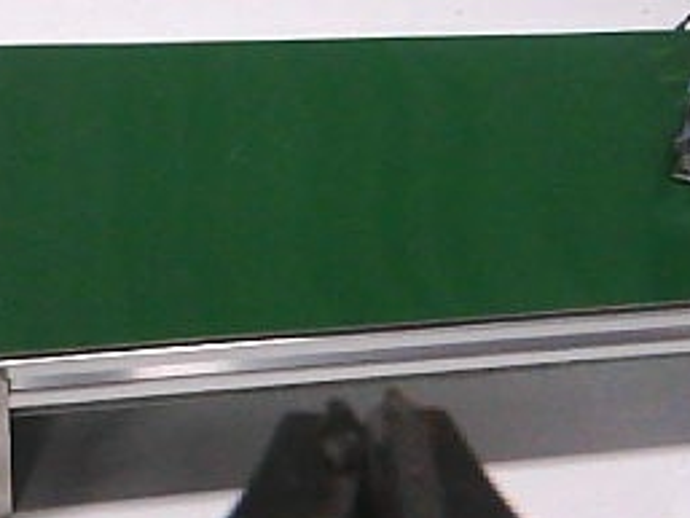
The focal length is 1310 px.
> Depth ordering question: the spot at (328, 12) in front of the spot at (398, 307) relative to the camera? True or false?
False.
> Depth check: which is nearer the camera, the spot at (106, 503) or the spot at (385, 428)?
The spot at (385, 428).
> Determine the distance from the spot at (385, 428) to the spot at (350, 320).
0.277 metres.
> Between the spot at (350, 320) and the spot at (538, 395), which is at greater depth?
The spot at (538, 395).
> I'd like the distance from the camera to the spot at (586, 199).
0.444 metres.
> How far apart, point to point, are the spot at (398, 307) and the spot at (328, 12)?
0.271 metres.
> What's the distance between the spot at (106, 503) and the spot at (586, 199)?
0.186 metres.
